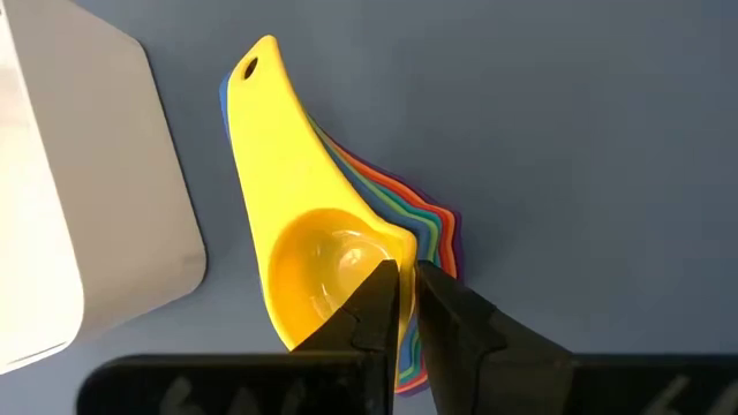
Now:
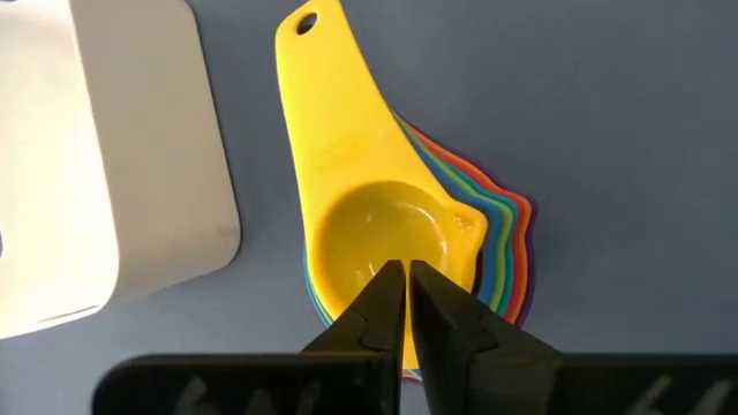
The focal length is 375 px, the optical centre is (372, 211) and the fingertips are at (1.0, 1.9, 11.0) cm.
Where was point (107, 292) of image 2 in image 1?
[74, 328]
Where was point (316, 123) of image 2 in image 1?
[261, 160]
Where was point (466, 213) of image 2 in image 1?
[395, 233]
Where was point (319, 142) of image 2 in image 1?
[265, 179]
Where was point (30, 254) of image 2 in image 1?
out of view
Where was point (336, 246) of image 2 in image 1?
[288, 273]
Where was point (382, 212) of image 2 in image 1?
[326, 234]
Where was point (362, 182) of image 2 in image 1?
[305, 212]
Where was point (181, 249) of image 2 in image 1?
[147, 280]
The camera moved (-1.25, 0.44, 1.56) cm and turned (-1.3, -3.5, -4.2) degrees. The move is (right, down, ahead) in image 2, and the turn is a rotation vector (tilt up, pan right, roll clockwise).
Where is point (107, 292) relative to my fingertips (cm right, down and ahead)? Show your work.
Same point in image 1: (74, 328)
Lens distortion: small
Corrected for the turn = (74, 328) rotated by (1.3, 3.5, 4.2) degrees = (104, 294)
Shift in x = 104 - 107 = -3 px, too small to triangulate
Depth: about 15.6 cm
Right of the camera: about -11.2 cm
Down from the camera: about 3.4 cm
From the fingertips = (right, down, depth) - fingertips = (-11.2, 3.4, 15.6) - (1.0, 1.9, 11.0) = (-12.2, 1.5, 4.6) cm
If I closed now, would that point be between the fingertips? no
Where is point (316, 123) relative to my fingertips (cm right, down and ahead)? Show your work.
Same point in image 1: (261, 160)
Lens distortion: small
Corrected for the turn = (261, 160) rotated by (1.3, 3.5, 4.2) degrees = (289, 145)
Shift in x = 289 - 316 = -27 px
Pixels from centre = 289 - 372 = -83 px
Depth = (focal length * move right - pixels from centre * move ahead) / shift = (375 * (-1.25) - (-83) * 1.56) / (-27) = (-468.75 - (-129.48)) / (-27) = -339.27 / (-27) = 12.6 cm
Right of the camera = (x - centre x) * depth / focal length = (316 - 372) * 12.6 / 375 = -1.9 cm
Down from the camera = (y - centre y) * depth / focal length = (123 - 211) * 12.6 / 375 = -3.0 cm
From the fingertips = (right, down, depth) - fingertips = (-1.9, -3.0, 12.6) - (1.0, 1.9, 11.0) = (-2.9, -4.9, 1.6) cm
If I closed now, would that point be between the fingertips? no
